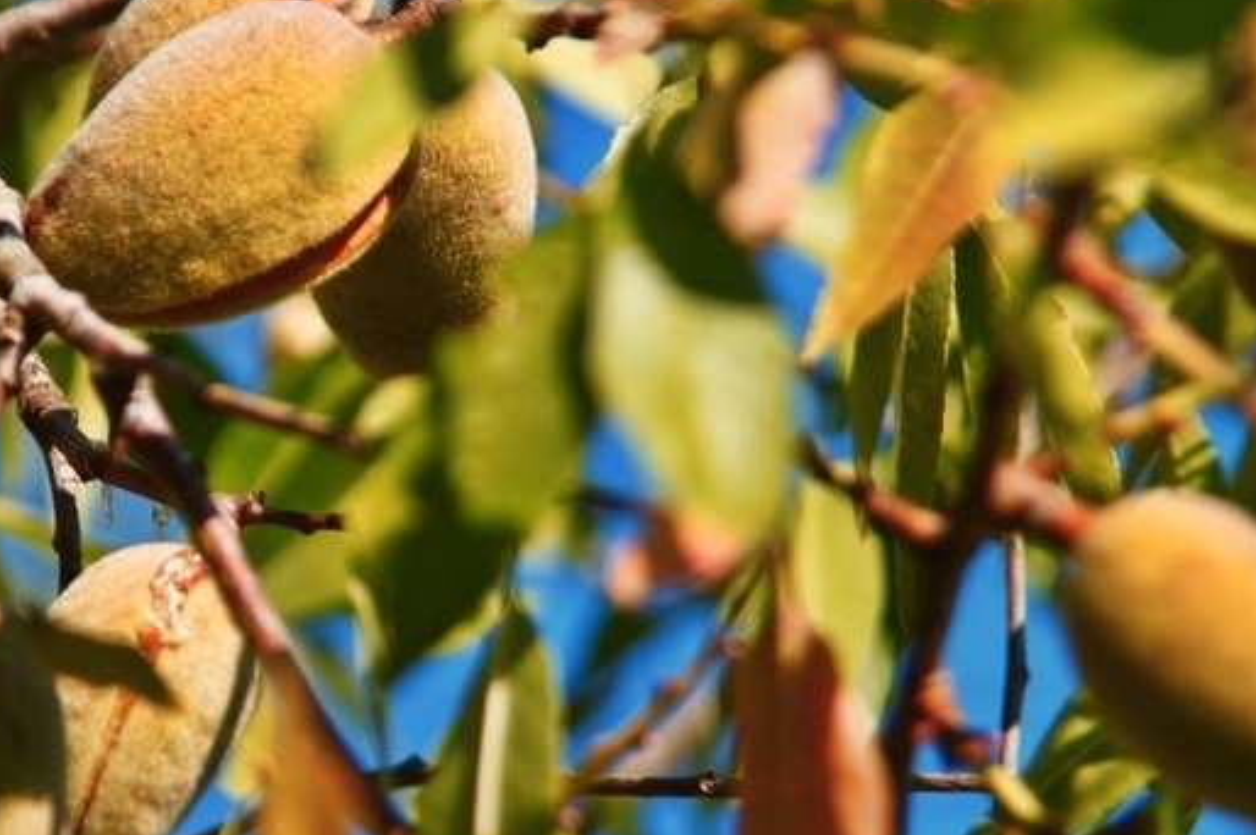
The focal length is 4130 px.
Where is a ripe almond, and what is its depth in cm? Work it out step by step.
Pixel: (218, 174)
Edges: (59, 279), (372, 47)
Span in pixels = sqrt((372 - 59)^2 + (279 - 47)^2) = 390 px
Physical span ≈ 4.0 cm
Depth = focal length * physical span / span in pixels = 4130 * 4.0 / 390 = 42.4 cm
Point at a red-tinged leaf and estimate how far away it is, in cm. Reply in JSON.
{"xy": [807, 814], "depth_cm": 35.0}
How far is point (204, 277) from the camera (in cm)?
42.0
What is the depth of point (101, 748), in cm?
43.0
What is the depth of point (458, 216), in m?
0.440
